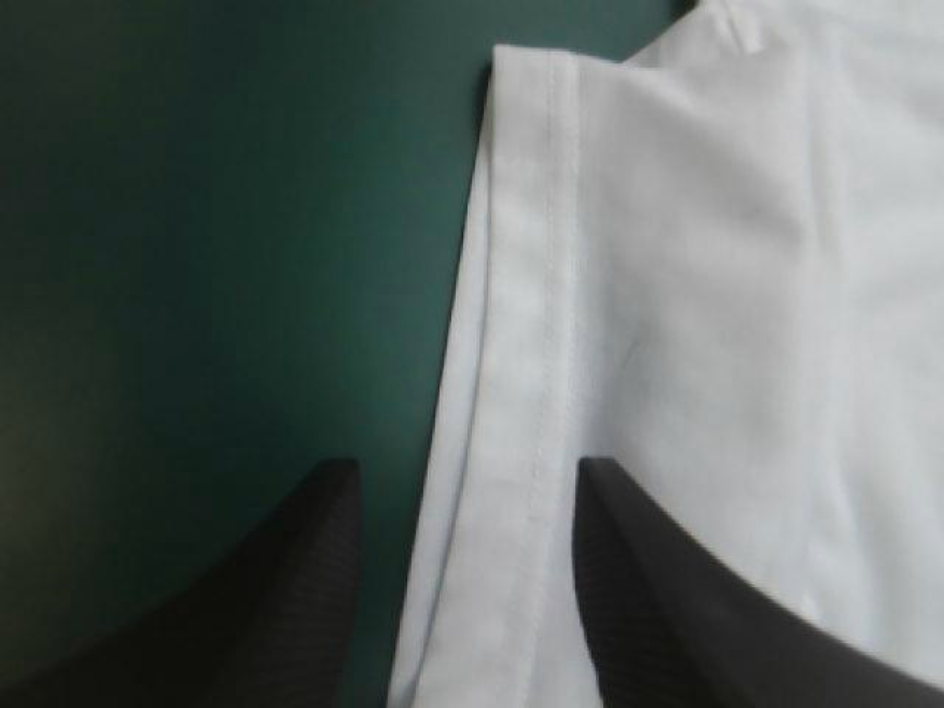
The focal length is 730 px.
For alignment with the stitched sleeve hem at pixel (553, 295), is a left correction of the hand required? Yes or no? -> No
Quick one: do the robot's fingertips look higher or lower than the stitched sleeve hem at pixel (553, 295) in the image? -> Lower
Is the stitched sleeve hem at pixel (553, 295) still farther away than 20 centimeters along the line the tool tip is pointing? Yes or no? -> No
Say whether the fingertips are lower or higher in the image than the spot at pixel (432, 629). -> Higher
